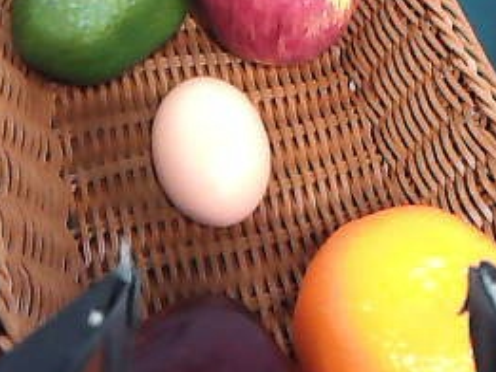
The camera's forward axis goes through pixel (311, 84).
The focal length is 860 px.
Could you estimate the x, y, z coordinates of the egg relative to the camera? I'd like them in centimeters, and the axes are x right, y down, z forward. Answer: -3.8, 1.8, 31.4
